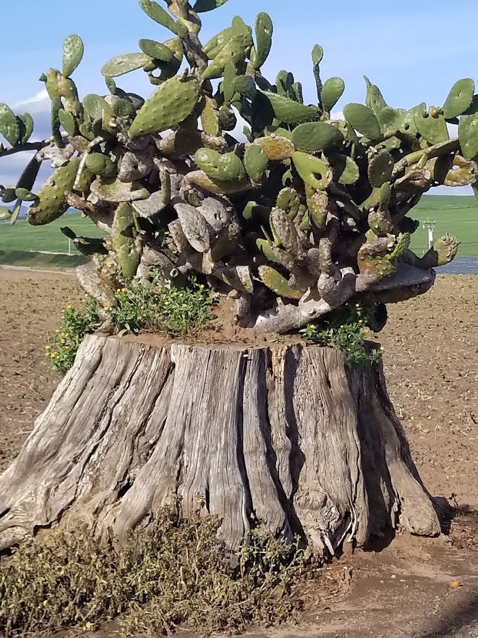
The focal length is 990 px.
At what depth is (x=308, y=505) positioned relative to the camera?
5.87 metres

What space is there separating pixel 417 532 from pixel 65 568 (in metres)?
2.38

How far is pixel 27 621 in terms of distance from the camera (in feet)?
16.4

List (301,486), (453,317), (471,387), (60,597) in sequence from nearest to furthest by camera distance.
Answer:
(60,597) < (301,486) < (471,387) < (453,317)

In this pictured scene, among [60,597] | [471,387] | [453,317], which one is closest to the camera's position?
[60,597]

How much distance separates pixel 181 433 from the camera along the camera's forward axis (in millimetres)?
5684

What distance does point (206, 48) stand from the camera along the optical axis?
6.08 metres

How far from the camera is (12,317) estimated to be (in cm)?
1731

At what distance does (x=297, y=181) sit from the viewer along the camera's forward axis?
6.06m

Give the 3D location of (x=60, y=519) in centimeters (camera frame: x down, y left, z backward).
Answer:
(115, 103, -572)

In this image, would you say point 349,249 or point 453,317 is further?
point 453,317

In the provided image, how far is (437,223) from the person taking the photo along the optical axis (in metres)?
72.3

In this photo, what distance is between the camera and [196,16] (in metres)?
6.16

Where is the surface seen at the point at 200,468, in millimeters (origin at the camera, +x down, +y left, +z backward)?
(843, 217, -5600)

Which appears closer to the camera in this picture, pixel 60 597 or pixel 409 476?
pixel 60 597

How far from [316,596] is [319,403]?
1163mm

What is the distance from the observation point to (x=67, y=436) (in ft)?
19.3

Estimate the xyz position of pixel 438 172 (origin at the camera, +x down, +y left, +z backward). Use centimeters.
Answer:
(-88, -120, -594)

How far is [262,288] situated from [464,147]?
1.52 metres

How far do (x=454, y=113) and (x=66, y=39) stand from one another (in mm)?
2381

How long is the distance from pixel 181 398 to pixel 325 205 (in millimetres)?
1375

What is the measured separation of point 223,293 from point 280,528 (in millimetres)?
1582
